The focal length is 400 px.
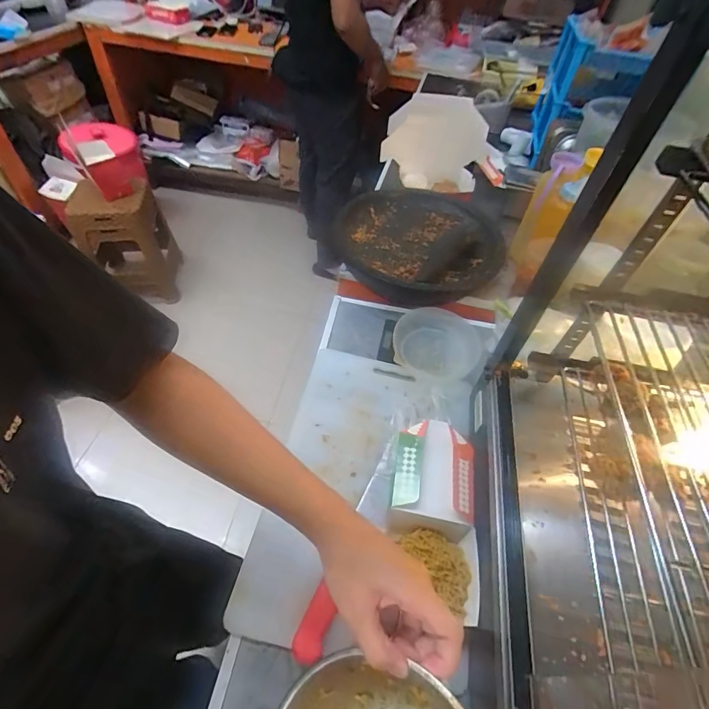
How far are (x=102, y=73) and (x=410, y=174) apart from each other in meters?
1.74

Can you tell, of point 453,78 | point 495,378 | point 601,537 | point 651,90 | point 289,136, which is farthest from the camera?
point 289,136

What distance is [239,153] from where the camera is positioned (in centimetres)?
216.9

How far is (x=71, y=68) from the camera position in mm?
1887

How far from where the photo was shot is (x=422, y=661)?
308mm

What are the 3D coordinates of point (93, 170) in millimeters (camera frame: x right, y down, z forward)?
(-920, -651, 1429)

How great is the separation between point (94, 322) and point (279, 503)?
0.21 metres

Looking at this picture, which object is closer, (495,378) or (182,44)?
(495,378)

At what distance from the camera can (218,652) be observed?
110.4 centimetres

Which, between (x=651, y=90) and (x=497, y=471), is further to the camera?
(x=497, y=471)

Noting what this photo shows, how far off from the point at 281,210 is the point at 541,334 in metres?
2.03

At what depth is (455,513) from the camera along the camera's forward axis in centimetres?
52.3

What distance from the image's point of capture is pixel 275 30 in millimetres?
1739

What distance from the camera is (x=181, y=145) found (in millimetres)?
2191

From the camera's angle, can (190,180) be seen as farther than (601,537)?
Yes

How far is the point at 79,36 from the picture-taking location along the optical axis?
1758 mm

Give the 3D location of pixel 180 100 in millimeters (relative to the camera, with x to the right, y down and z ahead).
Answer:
(-926, -1346, 2148)

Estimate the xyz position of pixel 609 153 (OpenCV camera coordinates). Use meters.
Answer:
(0.231, -0.181, 0.366)

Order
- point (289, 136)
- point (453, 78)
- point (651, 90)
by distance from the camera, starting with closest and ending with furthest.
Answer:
point (651, 90)
point (453, 78)
point (289, 136)

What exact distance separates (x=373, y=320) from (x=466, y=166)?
1.911 feet

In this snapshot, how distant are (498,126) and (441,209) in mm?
721

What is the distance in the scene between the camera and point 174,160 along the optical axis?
88.00 inches

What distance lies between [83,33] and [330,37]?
1.19m
